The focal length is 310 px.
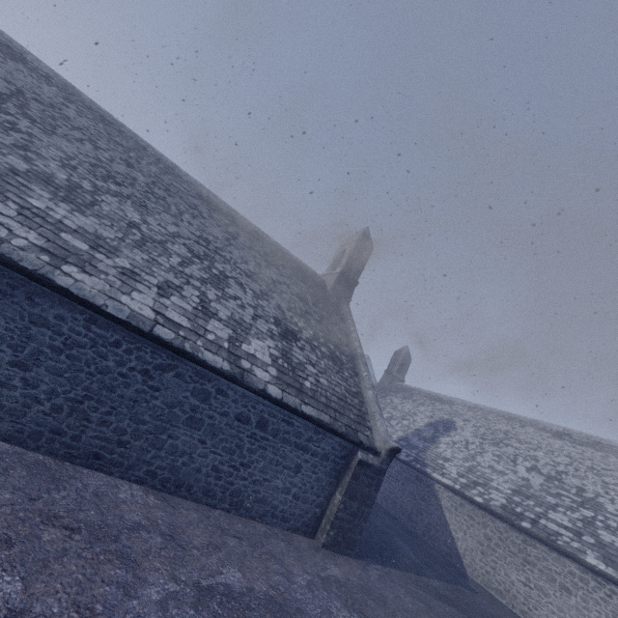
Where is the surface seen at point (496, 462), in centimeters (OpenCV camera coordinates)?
(1027, 837, 1689)

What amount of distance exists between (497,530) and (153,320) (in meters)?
16.4

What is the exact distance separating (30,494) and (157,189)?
923cm

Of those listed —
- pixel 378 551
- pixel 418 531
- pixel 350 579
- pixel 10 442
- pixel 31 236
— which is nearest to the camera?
pixel 10 442

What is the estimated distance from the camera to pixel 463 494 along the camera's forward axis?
15.0 m

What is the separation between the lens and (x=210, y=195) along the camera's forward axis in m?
13.6

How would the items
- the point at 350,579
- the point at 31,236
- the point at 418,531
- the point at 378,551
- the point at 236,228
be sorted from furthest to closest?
the point at 418,531, the point at 236,228, the point at 378,551, the point at 350,579, the point at 31,236

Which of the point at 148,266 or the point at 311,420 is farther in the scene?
the point at 311,420

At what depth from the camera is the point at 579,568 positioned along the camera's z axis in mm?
11094

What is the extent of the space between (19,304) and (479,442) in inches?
873

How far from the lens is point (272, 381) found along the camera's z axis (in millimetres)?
8234

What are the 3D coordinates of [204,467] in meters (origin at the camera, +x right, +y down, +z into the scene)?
(-2.45, 3.71, 7.23)

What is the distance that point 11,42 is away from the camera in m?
10.5

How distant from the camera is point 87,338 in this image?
6203 mm

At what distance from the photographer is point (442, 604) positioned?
29.0ft

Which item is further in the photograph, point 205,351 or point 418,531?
point 418,531

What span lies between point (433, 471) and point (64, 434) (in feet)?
56.8

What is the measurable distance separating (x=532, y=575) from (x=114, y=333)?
665 inches

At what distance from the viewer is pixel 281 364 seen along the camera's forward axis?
29.5 ft

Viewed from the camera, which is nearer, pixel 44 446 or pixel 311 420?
pixel 44 446

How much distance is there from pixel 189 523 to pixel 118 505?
143cm

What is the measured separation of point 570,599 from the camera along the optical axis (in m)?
10.9

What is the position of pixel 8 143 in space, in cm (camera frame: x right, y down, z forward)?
(-710, -391, 730)
